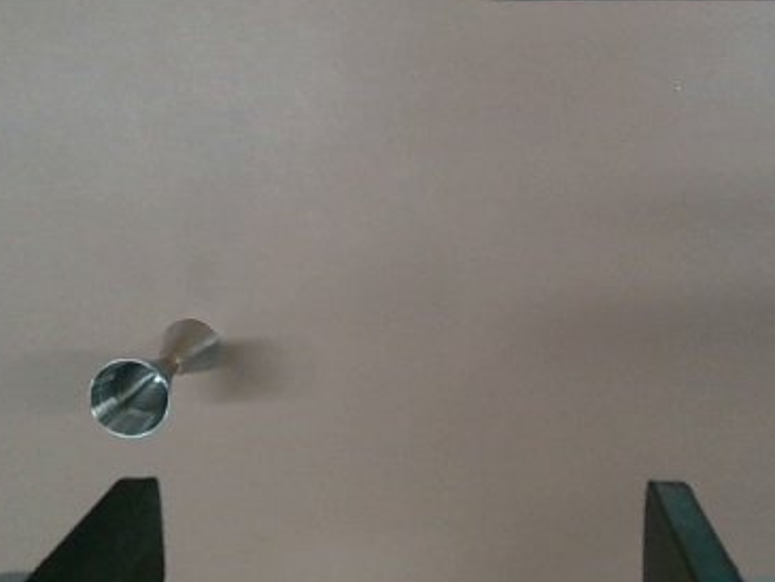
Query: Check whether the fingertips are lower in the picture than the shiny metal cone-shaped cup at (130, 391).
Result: Yep.
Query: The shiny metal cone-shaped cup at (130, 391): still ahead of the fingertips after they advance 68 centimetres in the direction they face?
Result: nope
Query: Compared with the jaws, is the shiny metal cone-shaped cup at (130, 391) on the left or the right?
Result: I'm going with left.
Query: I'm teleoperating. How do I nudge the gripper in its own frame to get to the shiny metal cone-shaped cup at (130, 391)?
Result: The gripper should go 18.7 centimetres left, 7.1 centimetres down and 32.8 centimetres forward.
